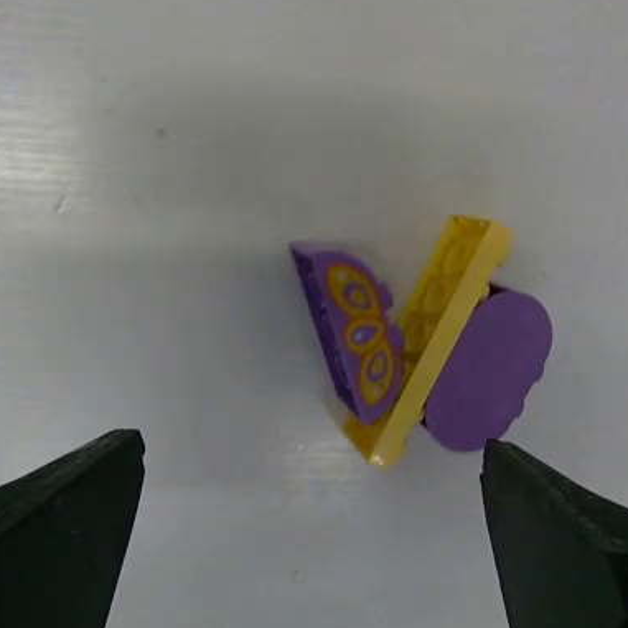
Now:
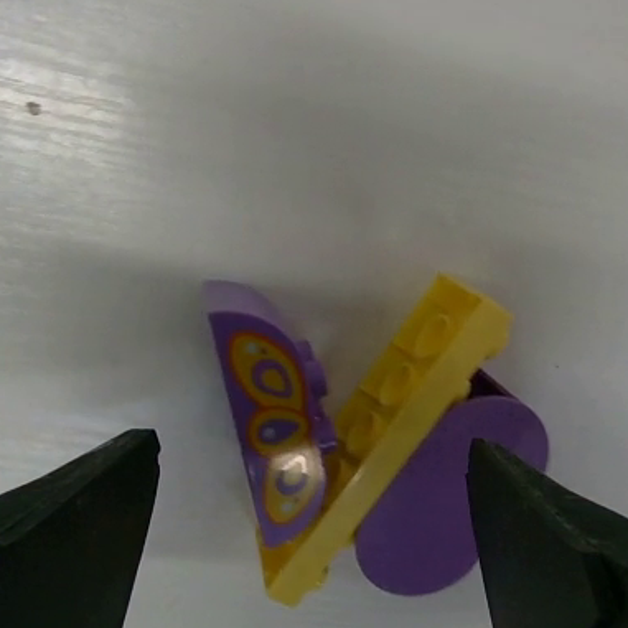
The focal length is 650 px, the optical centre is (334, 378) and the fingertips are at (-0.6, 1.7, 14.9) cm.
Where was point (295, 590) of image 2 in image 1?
[389, 458]
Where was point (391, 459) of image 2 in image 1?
[440, 353]
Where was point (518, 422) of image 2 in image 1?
[527, 311]
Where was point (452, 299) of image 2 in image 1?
[466, 230]
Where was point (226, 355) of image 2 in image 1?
[325, 282]
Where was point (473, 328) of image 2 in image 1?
[486, 247]
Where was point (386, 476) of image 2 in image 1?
[438, 367]
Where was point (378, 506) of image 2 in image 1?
[436, 390]
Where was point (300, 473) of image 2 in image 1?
[382, 365]
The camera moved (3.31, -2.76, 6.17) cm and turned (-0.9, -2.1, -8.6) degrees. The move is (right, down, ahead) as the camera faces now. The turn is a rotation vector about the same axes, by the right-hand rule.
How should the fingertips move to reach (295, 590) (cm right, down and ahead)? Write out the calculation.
Same point in image 1: (389, 458)
Lens distortion: small
Corrected for the turn = (389, 458) rotated by (0.9, 2.1, 8.6) degrees = (401, 457)
Parallax in y = 457 - 590 = -133 px
Pixels from centre = 457 - 378 = 79 px
Depth = (focal length * move down - pixels from centre * move ahead) / parallax = (650 * (-2.76) - 79 * 6.17) / (-133) = (-1794 - 487.43) / (-133) = -2281.43 / (-133) = 17.2 cm
Right of the camera = (x - centre x) * depth / focal length = (295 - 334) * 17.2 / 650 = -1.0 cm
Down from the camera = (y - centre y) * depth / focal length = (590 - 378) * 17.2 / 650 = 5.6 cm
Offset = (right, down, depth) - fingertips = (-1.0, 5.6, 17.2) - (-0.6, 1.7, 14.9) = (-0.4, 3.9, 2.3) cm
Between the fingers? no
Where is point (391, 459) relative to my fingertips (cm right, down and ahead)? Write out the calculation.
Same point in image 1: (440, 353)
Lens distortion: small
Corrected for the turn = (440, 353) rotated by (0.9, 2.1, 8.6) degrees = (468, 361)
Parallax in y = 361 - 459 = -98 px
Pixels from centre = 361 - 378 = -17 px
Depth = (focal length * move down - pixels from centre * move ahead) / parallax = (650 * (-2.76) - (-17) * 6.17) / (-98) = (-1794 - (-104.89)) / (-98) = -1689.11 / (-98) = 17.2 cm
Right of the camera = (x - centre x) * depth / focal length = (391 - 334) * 17.2 / 650 = 1.5 cm
Down from the camera = (y - centre y) * depth / focal length = (459 - 378) * 17.2 / 650 = 2.1 cm
Offset = (right, down, depth) - fingertips = (1.5, 2.1, 17.2) - (-0.6, 1.7, 14.9) = (2.1, 0.4, 2.3) cm
Between the fingers? no
